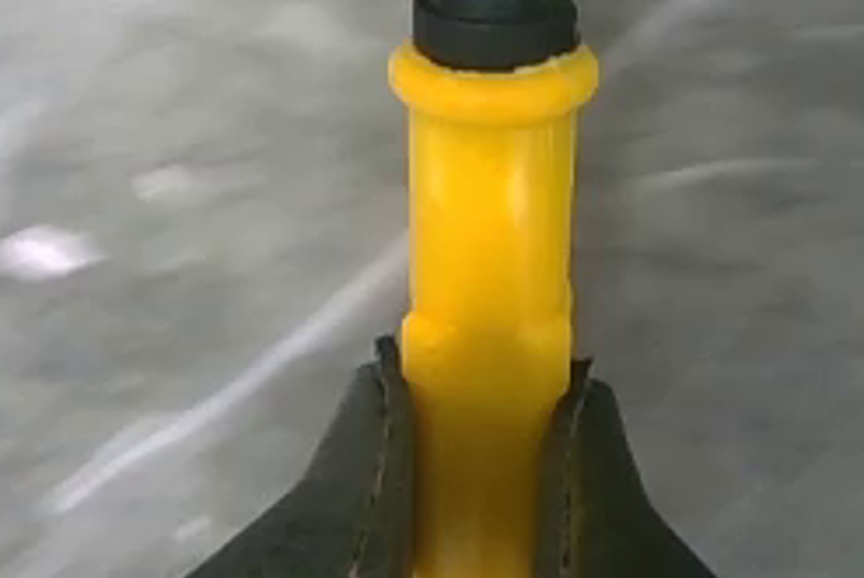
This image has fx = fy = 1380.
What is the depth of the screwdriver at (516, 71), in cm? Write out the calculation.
Real size ≈ 1.8 cm
Opposite edges: (393, 71), (596, 71)
Size in pixels = 596 - 393 = 203 px
Depth = focal length · real size / size in pixels = 1380 · 1.8 / 203 = 12.2 cm
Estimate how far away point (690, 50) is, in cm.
14.3
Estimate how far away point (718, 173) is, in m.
0.150
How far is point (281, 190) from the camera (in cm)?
14.6
